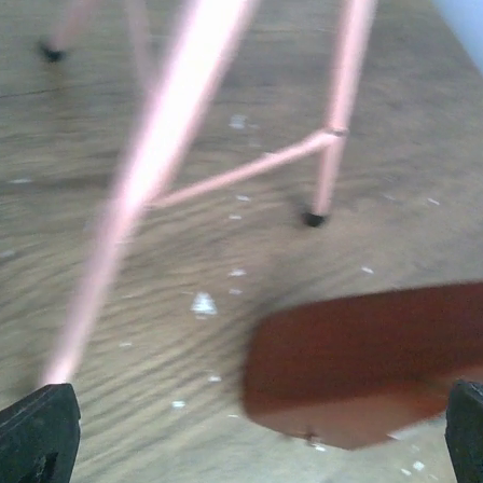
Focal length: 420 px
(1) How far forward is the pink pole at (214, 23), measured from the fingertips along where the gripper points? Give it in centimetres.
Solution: about 7.9 centimetres
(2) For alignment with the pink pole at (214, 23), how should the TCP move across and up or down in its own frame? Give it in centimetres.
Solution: left 1.5 centimetres, up 8.2 centimetres
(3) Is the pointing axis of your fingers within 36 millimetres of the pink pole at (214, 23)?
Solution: no
